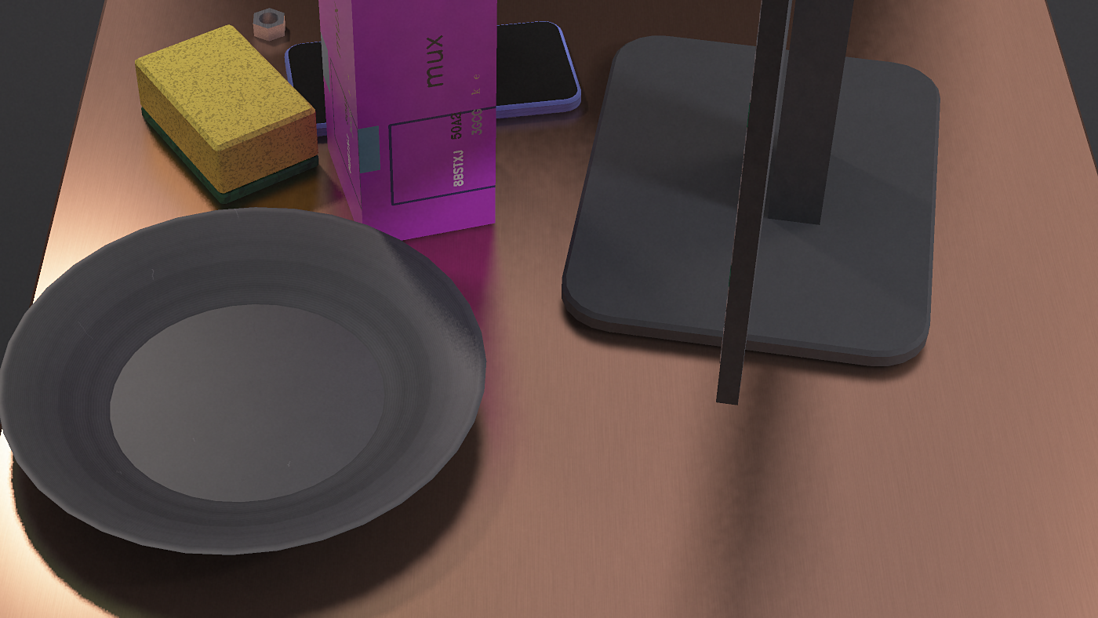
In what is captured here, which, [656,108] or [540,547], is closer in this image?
[540,547]

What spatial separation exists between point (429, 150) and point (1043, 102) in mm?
337

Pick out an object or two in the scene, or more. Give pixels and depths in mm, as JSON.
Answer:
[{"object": "monitor", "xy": [816, 223], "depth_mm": 1000}, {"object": "plate", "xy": [241, 380], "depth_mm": 925}]

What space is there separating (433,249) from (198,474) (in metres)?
0.175

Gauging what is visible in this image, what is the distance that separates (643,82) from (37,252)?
96.0cm

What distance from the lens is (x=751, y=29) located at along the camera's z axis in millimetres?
1129

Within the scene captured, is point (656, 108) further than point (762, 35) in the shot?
Yes

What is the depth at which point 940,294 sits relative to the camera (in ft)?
3.222

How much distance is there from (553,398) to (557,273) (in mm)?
81

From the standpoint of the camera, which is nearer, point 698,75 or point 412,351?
point 412,351

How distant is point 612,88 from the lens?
107.2cm

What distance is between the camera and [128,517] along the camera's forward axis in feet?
2.788

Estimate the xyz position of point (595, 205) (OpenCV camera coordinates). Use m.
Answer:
(0.022, -0.050, 1.007)

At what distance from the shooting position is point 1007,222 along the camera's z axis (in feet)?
3.347

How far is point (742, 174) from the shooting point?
2.250 feet

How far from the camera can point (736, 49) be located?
1.099 m

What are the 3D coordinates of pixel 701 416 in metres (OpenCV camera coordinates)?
(0.067, 0.047, 0.922)

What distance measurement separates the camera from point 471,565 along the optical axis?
85.8 centimetres
